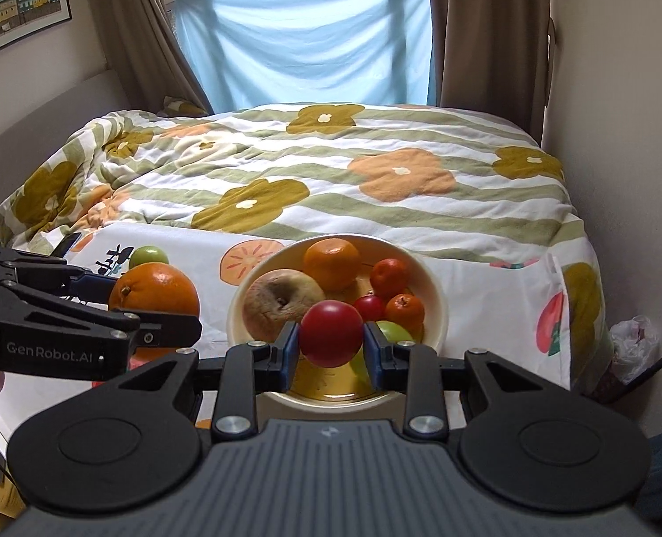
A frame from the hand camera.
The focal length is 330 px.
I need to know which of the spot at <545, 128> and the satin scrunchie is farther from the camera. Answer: satin scrunchie not found
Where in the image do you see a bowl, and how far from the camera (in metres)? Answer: <438, 298>, 0.291 metres
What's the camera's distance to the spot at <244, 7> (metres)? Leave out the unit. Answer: 1.194
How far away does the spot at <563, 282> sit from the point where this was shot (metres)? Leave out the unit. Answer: 0.288
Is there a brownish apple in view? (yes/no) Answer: yes
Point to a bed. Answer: <324, 178>
